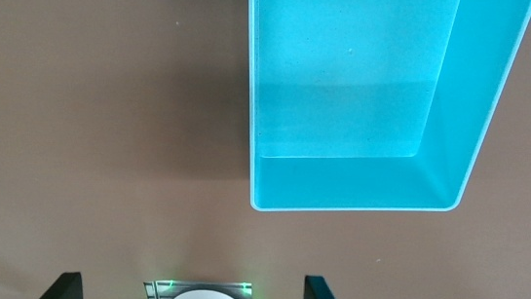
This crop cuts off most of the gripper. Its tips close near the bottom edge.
Operator: How far away is the rectangular turquoise plastic bin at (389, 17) from the hand's fingertips?
a) 38 cm
b) 62 cm
Robot: a
